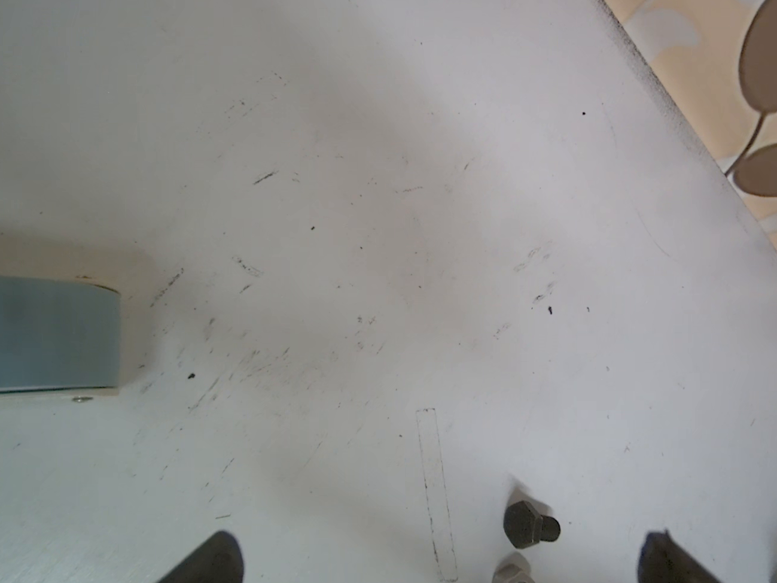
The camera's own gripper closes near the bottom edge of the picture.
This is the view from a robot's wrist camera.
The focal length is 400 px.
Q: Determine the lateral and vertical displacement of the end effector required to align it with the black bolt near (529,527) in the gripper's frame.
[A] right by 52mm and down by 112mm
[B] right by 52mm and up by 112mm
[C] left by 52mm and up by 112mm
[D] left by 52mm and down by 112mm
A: A
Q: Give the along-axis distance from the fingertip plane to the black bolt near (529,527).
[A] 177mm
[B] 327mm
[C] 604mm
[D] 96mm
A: D
